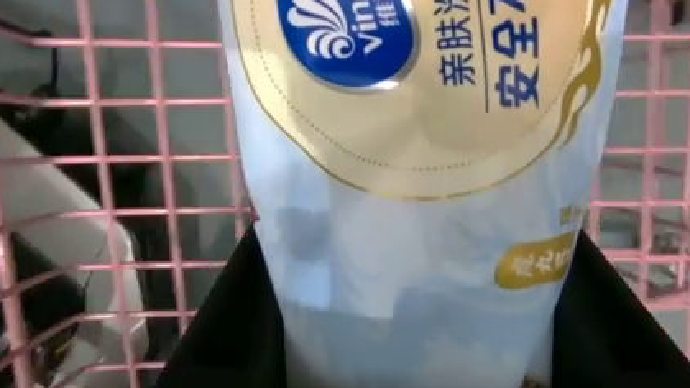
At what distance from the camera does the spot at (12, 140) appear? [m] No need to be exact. 0.61 m
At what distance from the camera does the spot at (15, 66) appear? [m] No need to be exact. 0.78 m
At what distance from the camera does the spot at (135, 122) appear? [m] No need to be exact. 0.84 m
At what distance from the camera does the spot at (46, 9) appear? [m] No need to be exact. 0.82 m
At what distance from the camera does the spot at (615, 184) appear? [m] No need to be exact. 0.78 m
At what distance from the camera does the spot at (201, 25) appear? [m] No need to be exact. 0.82 m
